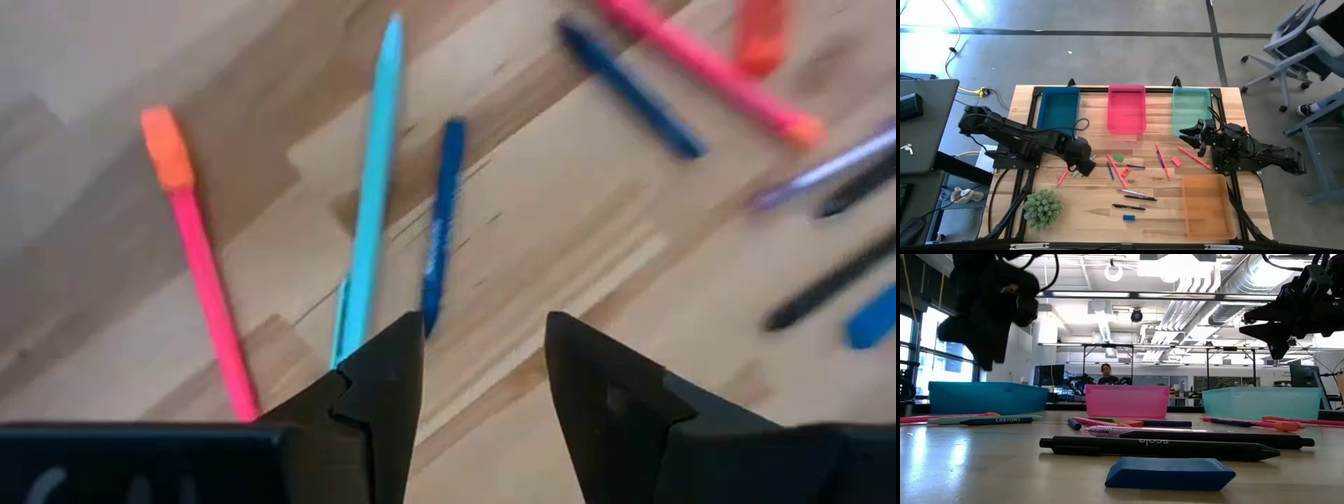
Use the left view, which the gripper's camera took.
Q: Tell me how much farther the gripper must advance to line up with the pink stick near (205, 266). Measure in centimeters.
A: Roughly 4.7 centimeters ahead of the tips.
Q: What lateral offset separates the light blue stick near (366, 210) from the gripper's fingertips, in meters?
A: 0.041 meters left, roughly.
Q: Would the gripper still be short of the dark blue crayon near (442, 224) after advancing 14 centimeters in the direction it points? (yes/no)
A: No
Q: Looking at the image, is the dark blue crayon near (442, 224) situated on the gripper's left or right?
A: left
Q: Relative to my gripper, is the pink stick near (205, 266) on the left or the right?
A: Left, that's it.
